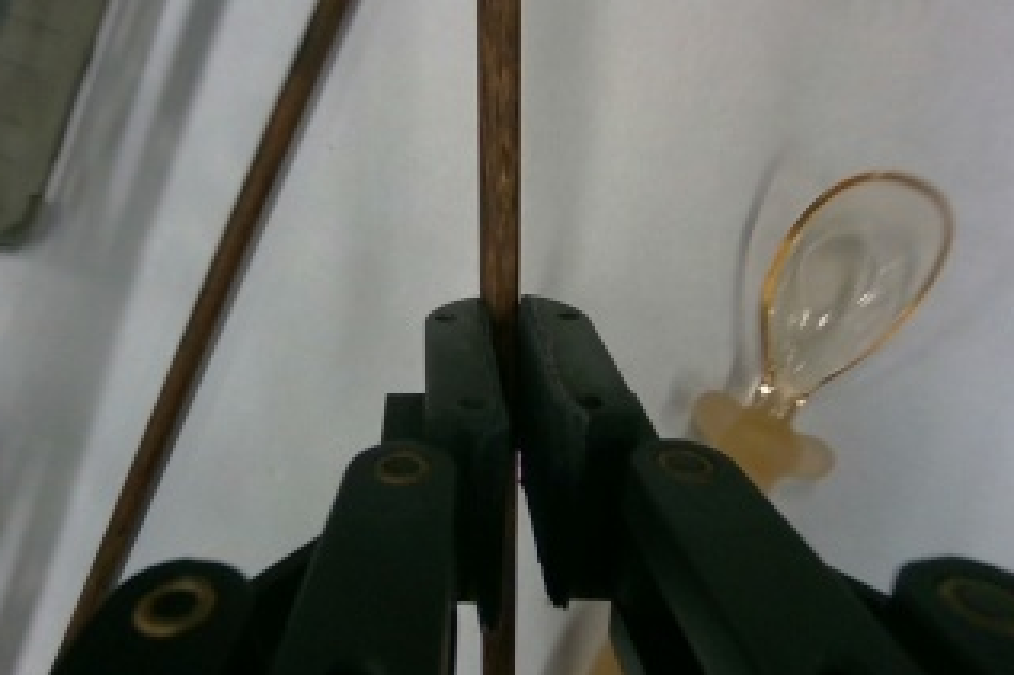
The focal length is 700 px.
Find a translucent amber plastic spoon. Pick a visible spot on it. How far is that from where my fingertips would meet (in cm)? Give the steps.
Where the fingertips would meet: at (503, 353), depth ≈ 11.4 cm
Translucent amber plastic spoon: at (862, 254), depth ≈ 14.2 cm
Ahead = object depth - fingertip depth = 14.2 - 11.4 = 2.8 cm
Right of the fingertips ≈ 7.6 cm
Down from the fingertips ≈ -1.8 cm
Distance = √(ahead² + right² + down²) = √(2.8² + 7.6² + (-1.8)²) = 8.3 cm
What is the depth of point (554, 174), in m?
0.146
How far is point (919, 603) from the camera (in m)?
0.053
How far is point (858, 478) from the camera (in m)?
0.142
